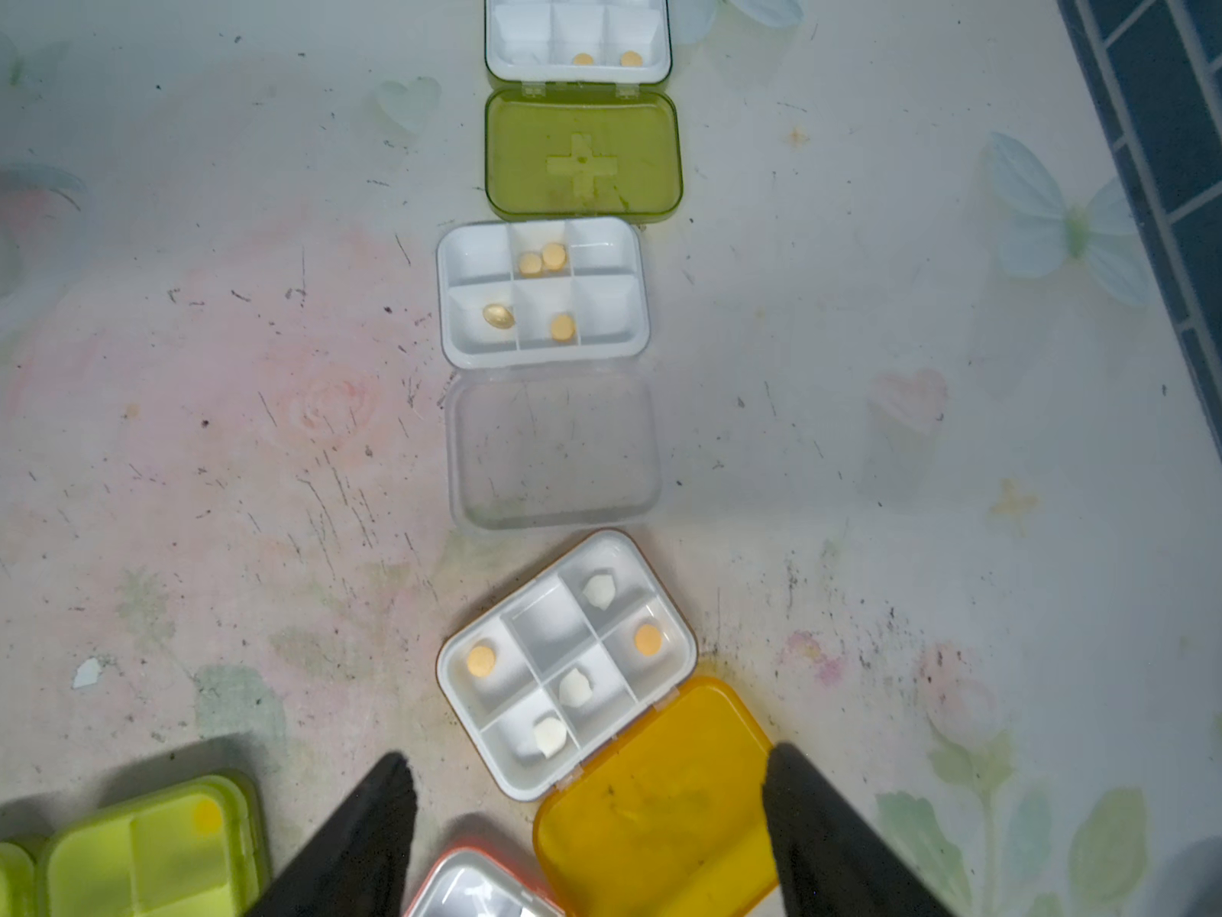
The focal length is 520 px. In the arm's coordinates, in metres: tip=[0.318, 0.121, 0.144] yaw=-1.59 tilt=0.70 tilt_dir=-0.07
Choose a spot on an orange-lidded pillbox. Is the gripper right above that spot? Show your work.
Orange-lidded pillbox: at (567, 668)
Going straight down, the gripper lands at: (565, 676)
Error right in the image ≈ 0.001 m
Error up in the image ≈ 0.003 m
Image right, in the arm's axes = (cos(yaw), sin(yaw)) = (cos(-1.59), sin(-1.59)) = (-0.019, -1.000)
Image up, in the arm's axes = (-sin(yaw), cos(yaw)) = (1.000, -0.019)
Move = error right * image right + error up * image up = 0.001 * (-0.019, -1.000) + 0.003 * (1.000, -0.019) = (0.003, -0.001) m
New position = tip + move = (0.318, 0.121) + (0.003, -0.001) = (0.321, 0.120) m
Length of the move = sqrt(0.003^2 + (-0.001)^2) = 0.003 m
Lined up (within 0.02 m)? 0.003 < 0.02, so yes
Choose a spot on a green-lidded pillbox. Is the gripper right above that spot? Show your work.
Green-lidded pillbox: at (583, 156)
Going straight down, the gripper lands at: (565, 676)
Error right in the image ≈ 0.007 m
Error up in the image ≈ 0.242 m
Image right, in the arm's axes = (cos(yaw), sin(yaw)) = (cos(-1.59), sin(-1.59)) = (-0.019, -1.000)
Image up, in the arm's axes = (-sin(yaw), cos(yaw)) = (1.000, -0.019)
Move = error right * image right + error up * image up = 0.007 * (-0.019, -1.000) + 0.242 * (1.000, -0.019) = (0.242, -0.012) m
New position = tip + move = (0.318, 0.121) + (0.242, -0.012) = (0.560, 0.109) m
Length of the move = sqrt(0.242^2 + (-0.012)^2) = 0.242 m
Lined up (within 0.02 m)? 0.242 >= 0.02, so no
